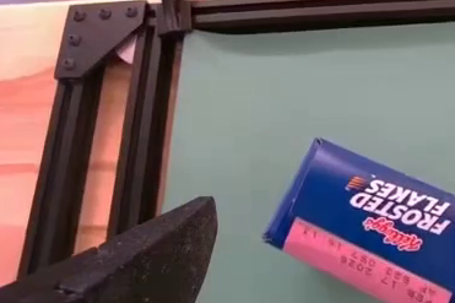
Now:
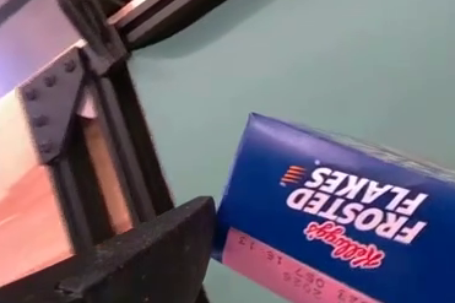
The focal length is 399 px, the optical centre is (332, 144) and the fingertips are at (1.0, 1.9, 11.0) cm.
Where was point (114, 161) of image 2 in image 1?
[129, 108]
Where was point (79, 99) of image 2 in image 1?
[124, 42]
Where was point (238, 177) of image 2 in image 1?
[308, 180]
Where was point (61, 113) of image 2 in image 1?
[100, 45]
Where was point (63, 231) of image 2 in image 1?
[41, 145]
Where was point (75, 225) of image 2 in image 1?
[54, 144]
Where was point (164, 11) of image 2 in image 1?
[241, 14]
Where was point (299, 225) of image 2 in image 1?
[359, 219]
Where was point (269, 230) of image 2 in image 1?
[333, 222]
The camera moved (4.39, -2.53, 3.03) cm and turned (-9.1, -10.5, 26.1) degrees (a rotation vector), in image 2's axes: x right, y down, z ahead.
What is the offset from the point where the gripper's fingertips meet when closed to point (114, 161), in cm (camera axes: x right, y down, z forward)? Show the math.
Same point in image 1: (129, 108)
Lens distortion: small
With the camera's turn undone = (129, 108) rotated by (9.1, 10.5, -26.1) degrees = (201, 122)
Parallax in x = 201 − 114 = 87 px
Pixels from centre = 201 − 332 = -131 px
Depth = (focal length × move right − pixels from centre × move ahead) / parallax = (399 × 4.39 − (-131) × 3.03) / 87 = (1751.61 − (-396.93)) / 87 = 2148.54 / 87 = 24.7 cm
Right of the camera = (x − centre x) × depth / focal length = (114 − 332) × 24.7 / 399 = -13.5 cm
Down from the camera = (y − centre y) × depth / focal length = (161 − 144) × 24.7 / 399 = 1.1 cm
From the fingertips = (right, down, depth) − fingertips = (-13.5, 1.1, 24.7) − (1.0, 1.9, 11.0) = (-14.5, -0.8, 13.7) cm
Is that point where the fingertips would close? no
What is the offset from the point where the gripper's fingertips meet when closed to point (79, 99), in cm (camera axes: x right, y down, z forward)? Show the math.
Same point in image 1: (124, 42)
Lens distortion: small
With the camera's turn undone = (124, 42) rotated by (9.1, 10.5, -26.1) degrees = (167, 68)
Parallax in x = 167 − 79 = 88 px
Pixels from centre = 167 − 332 = -165 px
Depth = (focal length × move right − pixels from centre × move ahead) / parallax = (399 × 4.39 − (-165) × 3.03) / 88 = (1751.61 − (-499.95)) / 88 = 2251.56 / 88 = 25.6 cm
Right of the camera ≈ -16.4 cm
Down from the camera ≈ -2.9 cm
From the fingertips = (right, down, depth) − fingertips = (-16.4, -2.9, 25.6) − (1.0, 1.9, 11.0) = (-17.4, -4.8, 14.6) cm
Is that point where the fingertips would close? no
